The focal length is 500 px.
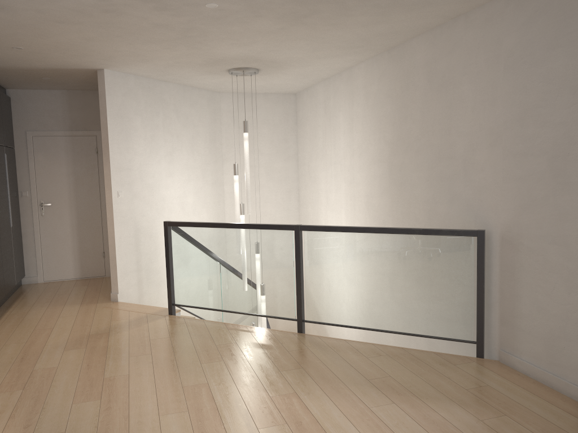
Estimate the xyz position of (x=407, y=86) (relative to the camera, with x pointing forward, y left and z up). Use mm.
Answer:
(4846, -1150, 1259)

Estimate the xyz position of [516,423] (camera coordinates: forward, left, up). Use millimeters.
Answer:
(2910, -1324, -1203)

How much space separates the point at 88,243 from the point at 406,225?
4.67m

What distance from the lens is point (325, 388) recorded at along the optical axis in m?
3.44

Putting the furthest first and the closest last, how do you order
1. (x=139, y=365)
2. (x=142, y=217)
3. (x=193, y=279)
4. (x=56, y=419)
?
(x=142, y=217) → (x=193, y=279) → (x=139, y=365) → (x=56, y=419)

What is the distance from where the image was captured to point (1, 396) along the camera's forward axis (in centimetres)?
348

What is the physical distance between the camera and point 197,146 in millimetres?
7199

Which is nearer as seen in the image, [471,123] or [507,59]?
[507,59]

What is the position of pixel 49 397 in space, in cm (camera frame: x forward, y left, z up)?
(344, 164, -124)

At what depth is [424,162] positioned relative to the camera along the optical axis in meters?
4.64

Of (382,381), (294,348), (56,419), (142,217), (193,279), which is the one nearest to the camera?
(56,419)

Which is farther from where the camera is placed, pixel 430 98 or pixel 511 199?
pixel 430 98

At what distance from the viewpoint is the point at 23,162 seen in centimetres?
693

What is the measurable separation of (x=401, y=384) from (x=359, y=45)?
3207 millimetres

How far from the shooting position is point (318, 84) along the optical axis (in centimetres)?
708

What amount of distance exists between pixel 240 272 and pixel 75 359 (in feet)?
5.32

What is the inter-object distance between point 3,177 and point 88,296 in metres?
1.79

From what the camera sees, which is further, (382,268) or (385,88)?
(385,88)

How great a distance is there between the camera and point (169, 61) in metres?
5.40

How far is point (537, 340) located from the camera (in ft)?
11.3

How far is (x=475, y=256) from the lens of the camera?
403 centimetres

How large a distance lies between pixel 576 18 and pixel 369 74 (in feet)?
8.98

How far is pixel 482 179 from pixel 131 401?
3.03m
